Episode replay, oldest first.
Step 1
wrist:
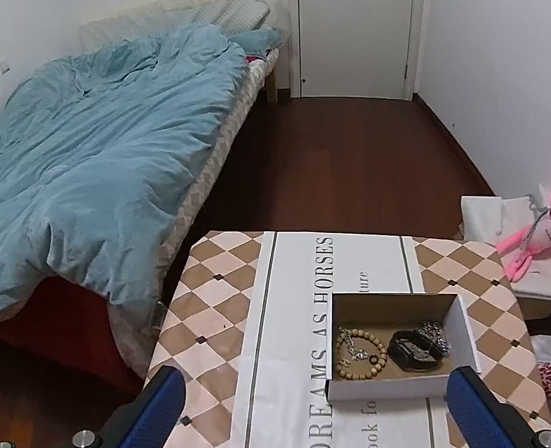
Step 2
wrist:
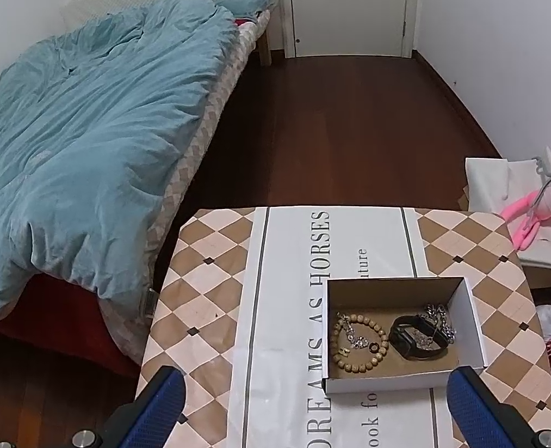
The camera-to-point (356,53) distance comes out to 220.6 centimeters.
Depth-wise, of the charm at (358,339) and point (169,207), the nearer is the charm at (358,339).
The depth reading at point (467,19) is 123.6 centimeters.
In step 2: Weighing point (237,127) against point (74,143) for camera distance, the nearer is point (74,143).
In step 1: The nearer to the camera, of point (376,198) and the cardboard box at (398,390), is the cardboard box at (398,390).
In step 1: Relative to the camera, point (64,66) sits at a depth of 160.3 centimeters.
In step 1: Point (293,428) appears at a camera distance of 34.0 centimeters.
